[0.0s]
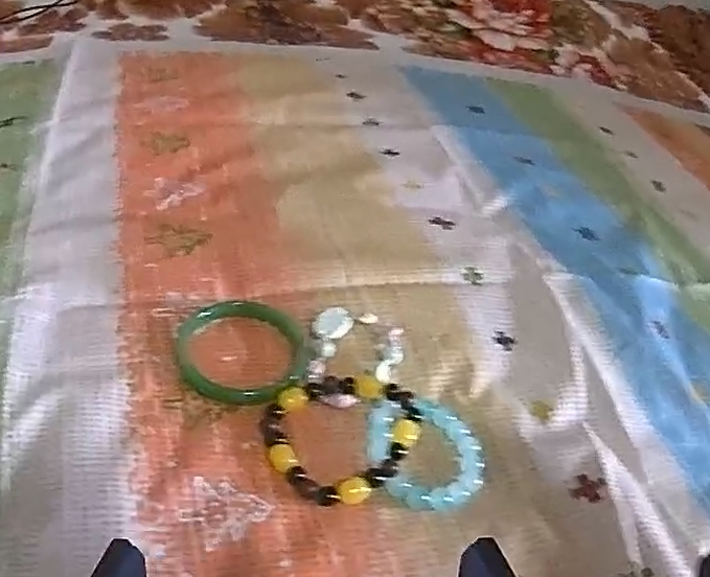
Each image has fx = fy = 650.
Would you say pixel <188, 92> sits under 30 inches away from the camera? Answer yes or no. Yes
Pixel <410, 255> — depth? 17.5 inches, roughly.
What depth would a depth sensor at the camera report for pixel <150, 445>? 11.4 inches, roughly.
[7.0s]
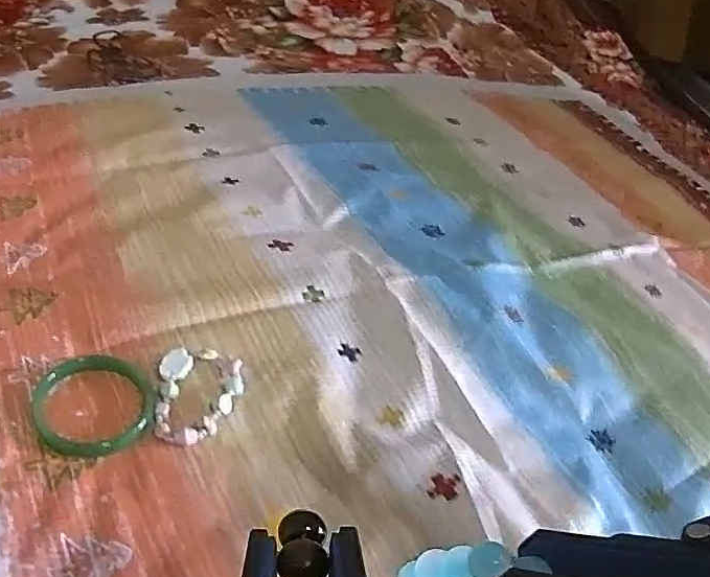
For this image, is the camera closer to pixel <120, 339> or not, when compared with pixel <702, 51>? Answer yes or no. Yes
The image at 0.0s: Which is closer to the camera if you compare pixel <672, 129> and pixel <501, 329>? Pixel <501, 329>, by the look of it.
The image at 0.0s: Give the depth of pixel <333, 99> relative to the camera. The camera is 24.6 inches from pixel <333, 99>.
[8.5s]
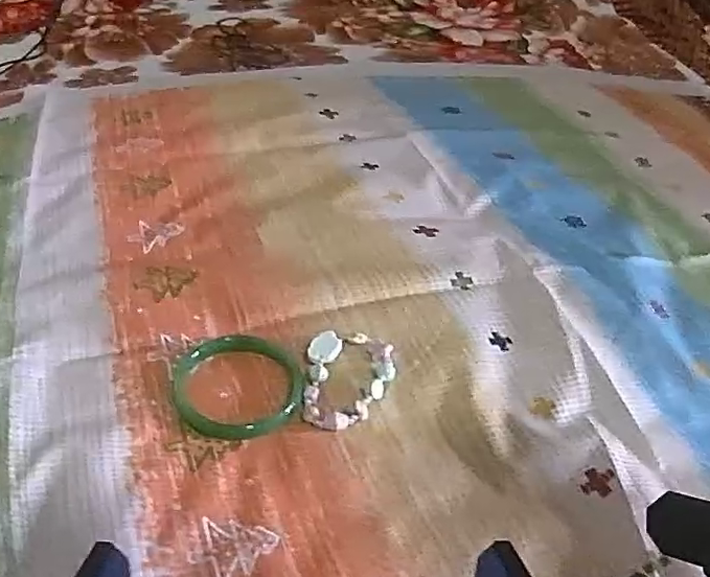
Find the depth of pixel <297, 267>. 17.2 inches.
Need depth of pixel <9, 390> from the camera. It's 12.8 inches away.
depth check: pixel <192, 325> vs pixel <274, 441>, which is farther Pixel <192, 325>.
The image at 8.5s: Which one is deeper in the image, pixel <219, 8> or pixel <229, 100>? Farther: pixel <219, 8>
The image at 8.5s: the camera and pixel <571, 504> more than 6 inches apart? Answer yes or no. Yes
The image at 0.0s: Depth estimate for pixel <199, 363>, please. Roughly 13.4 inches.
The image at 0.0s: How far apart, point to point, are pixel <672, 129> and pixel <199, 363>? Approximately 31.5 inches.
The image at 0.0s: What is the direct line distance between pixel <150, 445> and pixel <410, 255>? Just about 9.0 inches.
